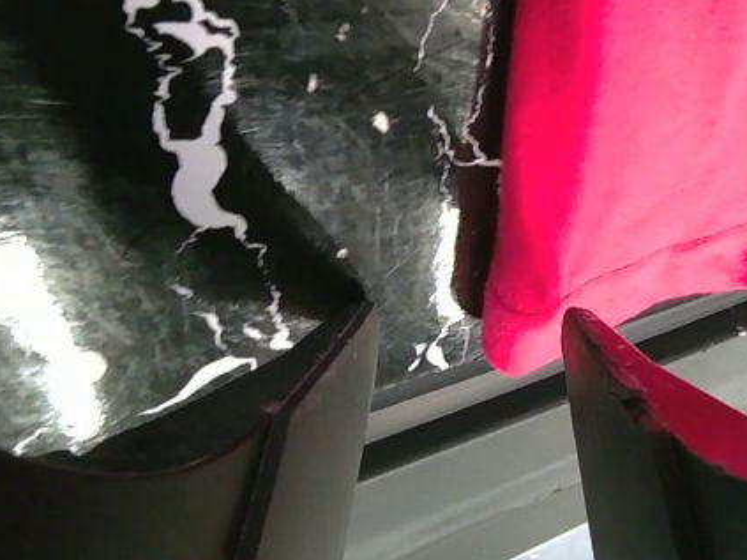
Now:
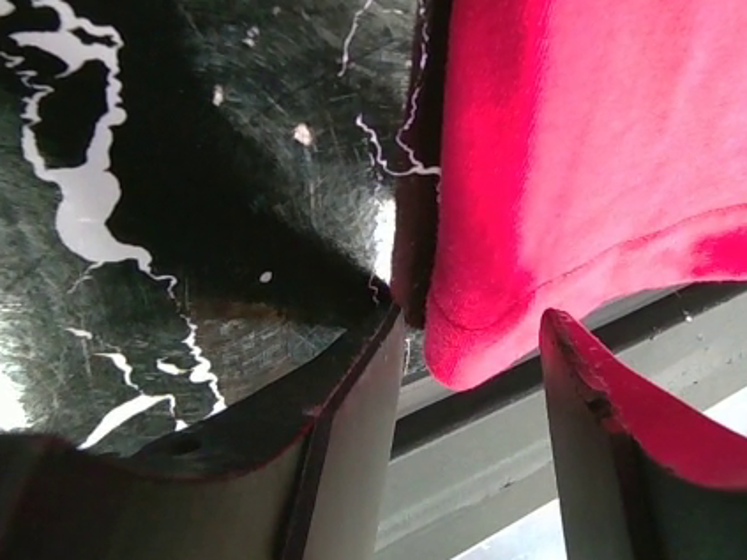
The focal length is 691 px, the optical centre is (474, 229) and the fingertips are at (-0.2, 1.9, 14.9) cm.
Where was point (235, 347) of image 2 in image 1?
[312, 317]
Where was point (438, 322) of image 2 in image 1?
[495, 308]
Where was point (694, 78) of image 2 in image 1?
[743, 86]
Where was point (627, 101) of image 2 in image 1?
[677, 105]
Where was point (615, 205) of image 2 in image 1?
[666, 206]
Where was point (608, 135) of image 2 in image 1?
[658, 136]
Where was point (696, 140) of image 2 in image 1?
[746, 147]
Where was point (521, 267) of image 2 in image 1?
[574, 259]
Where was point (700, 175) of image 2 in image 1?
out of view
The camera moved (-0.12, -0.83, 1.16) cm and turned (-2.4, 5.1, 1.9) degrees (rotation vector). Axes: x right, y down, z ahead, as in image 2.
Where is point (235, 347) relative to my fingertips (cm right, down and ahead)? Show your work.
Match in image 1: (312, 317)
Lens distortion: small
With the camera's turn undone = (312, 317) rotated by (2.4, -5.1, -1.9) degrees = (249, 296)
Shift in y = 296 − 347 = -51 px
Pixels from centre = 296 − 229 = 67 px
Depth = (focal length × move down − pixels from centre × move ahead) / shift = (691 × (-0.83) − 67 × 1.16) / (-51) = (-573.53 − 77.72) / (-51) = -651.25 / (-51) = 12.8 cm
Right of the camera = (x − centre x) × depth / focal length = (235 − 474) × 12.8 / 691 = -4.4 cm
Down from the camera = (y − centre y) × depth / focal length = (347 − 229) × 12.8 / 691 = 2.2 cm
Offset = (right, down, depth) − fingertips = (-4.4, 2.2, 12.8) − (-0.2, 1.9, 14.9) = (-4.2, 0.3, -2.1) cm
Between the fingers? maybe
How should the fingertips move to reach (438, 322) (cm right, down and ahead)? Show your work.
Match in image 1: (495, 308)
Lens distortion: small
With the camera's turn undone = (495, 308) rotated by (2.4, -5.1, -1.9) degrees = (436, 279)
Shift in y = 279 − 322 = -43 px
Pixels from centre = 279 − 229 = 50 px
Depth = (focal length × move down − pixels from centre × move ahead) / shift = (691 × (-0.83) − 50 × 1.16) / (-43) = (-573.53 − 58) / (-43) = -631.53 / (-43) = 14.7 cm
Right of the camera = (x − centre x) × depth / focal length = (438 − 474) × 14.7 / 691 = -0.8 cm
Down from the camera = (y − centre y) × depth / focal length = (322 − 229) × 14.7 / 691 = 2.0 cm
Offset = (right, down, depth) − fingertips = (-0.8, 2.0, 14.7) − (-0.2, 1.9, 14.9) = (-0.6, 0.1, -0.2) cm
Between the fingers? yes
